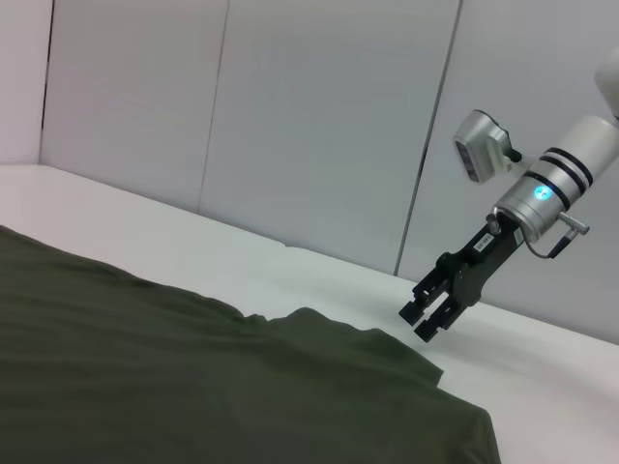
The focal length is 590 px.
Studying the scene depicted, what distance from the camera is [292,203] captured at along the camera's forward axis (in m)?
0.97

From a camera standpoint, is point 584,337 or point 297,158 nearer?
point 584,337

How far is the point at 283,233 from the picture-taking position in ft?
3.23

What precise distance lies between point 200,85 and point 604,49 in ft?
2.01

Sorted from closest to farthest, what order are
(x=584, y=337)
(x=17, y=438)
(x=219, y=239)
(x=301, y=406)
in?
(x=17, y=438)
(x=301, y=406)
(x=584, y=337)
(x=219, y=239)

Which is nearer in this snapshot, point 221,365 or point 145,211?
point 221,365

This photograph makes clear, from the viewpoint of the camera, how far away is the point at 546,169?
59.0 centimetres

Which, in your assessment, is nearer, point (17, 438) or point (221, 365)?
point (17, 438)

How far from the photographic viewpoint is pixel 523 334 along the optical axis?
29.61 inches

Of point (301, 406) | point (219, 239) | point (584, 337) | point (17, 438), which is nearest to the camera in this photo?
point (17, 438)

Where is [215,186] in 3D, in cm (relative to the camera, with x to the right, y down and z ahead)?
(-15.3, -8.7, 102.9)

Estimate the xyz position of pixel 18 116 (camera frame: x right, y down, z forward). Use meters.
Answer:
(-0.525, -0.222, 1.101)

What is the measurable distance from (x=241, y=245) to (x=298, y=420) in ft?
1.61

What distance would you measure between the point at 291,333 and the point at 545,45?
0.51 meters

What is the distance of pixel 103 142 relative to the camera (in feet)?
3.65

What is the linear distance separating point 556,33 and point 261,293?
507 mm

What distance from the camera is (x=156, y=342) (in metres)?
0.53

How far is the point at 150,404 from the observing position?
0.43 m

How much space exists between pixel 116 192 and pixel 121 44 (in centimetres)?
26.3

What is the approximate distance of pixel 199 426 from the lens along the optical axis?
0.41m

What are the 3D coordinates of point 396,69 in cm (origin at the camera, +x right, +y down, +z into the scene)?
(13.6, -24.5, 86.5)

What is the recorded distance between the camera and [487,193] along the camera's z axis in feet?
2.74

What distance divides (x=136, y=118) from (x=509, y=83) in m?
0.64
